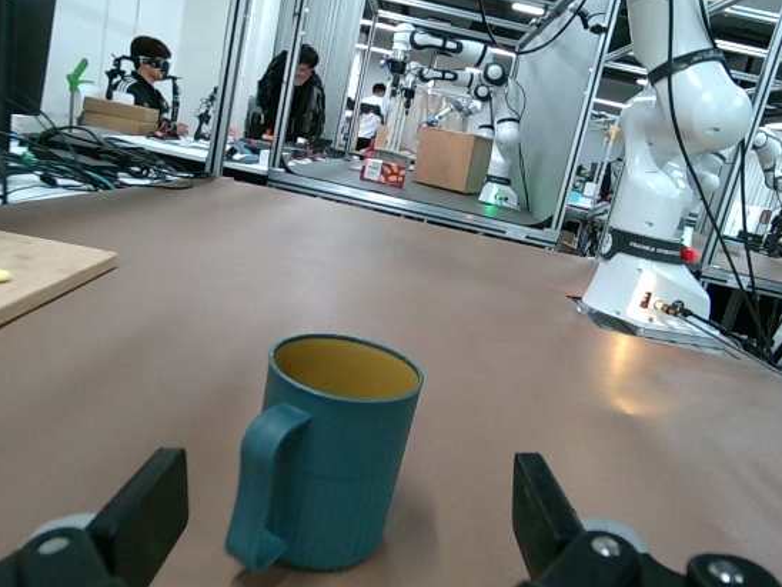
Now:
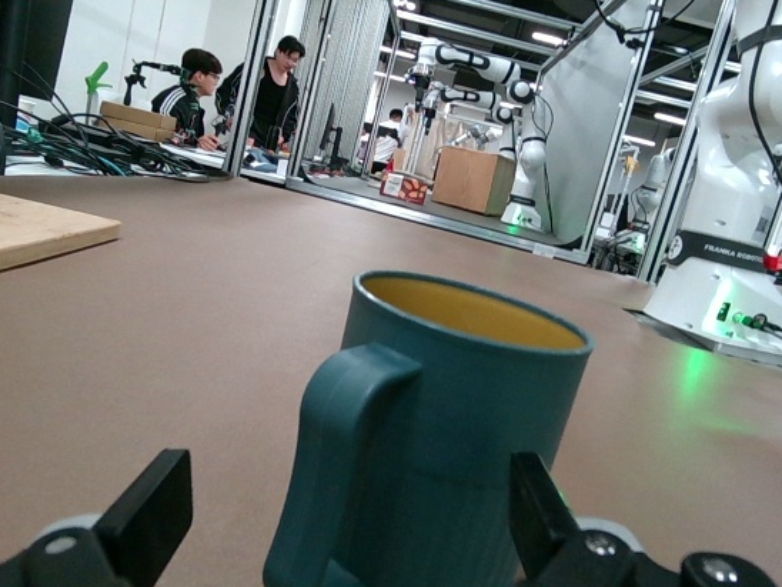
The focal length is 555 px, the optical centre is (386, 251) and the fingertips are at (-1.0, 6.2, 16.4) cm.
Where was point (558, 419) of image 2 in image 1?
[401, 438]
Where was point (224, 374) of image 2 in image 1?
[212, 384]
